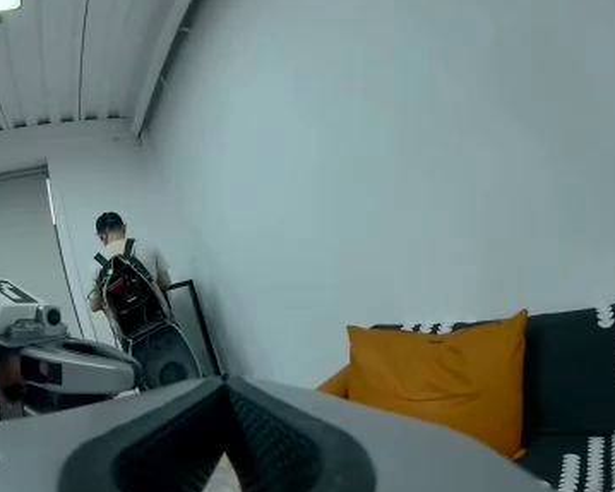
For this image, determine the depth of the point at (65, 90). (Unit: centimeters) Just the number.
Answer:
127
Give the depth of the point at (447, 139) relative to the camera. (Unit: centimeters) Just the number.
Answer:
71
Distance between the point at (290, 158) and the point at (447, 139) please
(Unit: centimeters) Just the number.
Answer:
61
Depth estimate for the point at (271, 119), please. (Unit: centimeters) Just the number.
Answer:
110
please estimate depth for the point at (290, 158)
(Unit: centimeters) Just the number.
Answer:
109
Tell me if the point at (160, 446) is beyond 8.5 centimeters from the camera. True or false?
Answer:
False.
